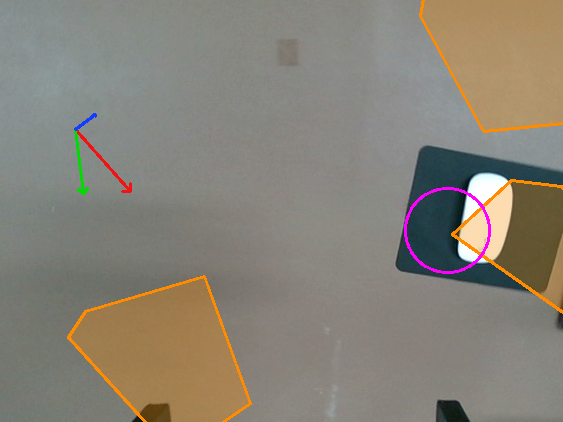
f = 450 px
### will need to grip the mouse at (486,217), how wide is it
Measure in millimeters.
58 millimeters

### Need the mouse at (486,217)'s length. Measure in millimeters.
113 millimeters

